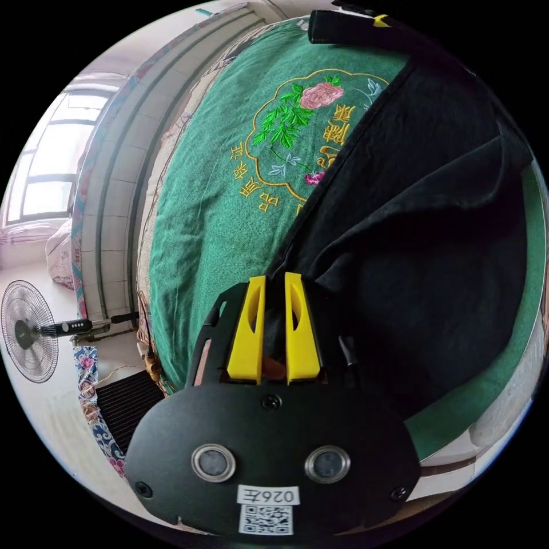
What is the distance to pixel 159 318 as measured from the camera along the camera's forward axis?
345 millimetres

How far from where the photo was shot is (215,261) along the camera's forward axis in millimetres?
239

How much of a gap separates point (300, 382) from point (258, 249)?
0.160m

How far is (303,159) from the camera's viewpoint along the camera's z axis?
0.522 ft

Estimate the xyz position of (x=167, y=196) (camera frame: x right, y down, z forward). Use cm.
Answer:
(-23.6, -17.7, 27.3)

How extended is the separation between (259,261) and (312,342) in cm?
13.7

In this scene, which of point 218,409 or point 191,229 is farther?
point 191,229

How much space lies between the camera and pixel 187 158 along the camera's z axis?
0.770 ft

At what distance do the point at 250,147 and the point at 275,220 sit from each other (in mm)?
126

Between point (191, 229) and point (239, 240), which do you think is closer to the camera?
point (239, 240)

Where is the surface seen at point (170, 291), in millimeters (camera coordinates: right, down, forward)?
(-231, 28, 304)

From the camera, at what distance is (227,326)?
80 mm

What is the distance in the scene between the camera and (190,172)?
0.769ft

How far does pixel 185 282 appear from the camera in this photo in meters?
0.289

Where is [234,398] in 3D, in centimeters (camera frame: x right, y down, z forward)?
(-1.5, 4.2, 4.6)

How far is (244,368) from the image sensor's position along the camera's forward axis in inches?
2.47

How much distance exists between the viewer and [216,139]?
20.7cm

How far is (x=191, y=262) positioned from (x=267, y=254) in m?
0.172

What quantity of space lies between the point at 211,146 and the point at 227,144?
40mm

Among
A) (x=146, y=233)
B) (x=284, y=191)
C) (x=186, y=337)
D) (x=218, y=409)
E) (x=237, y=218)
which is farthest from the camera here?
(x=146, y=233)

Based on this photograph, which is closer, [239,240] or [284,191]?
[284,191]

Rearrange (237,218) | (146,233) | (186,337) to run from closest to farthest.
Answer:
(237,218) < (186,337) < (146,233)

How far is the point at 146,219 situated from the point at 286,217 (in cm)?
48.9
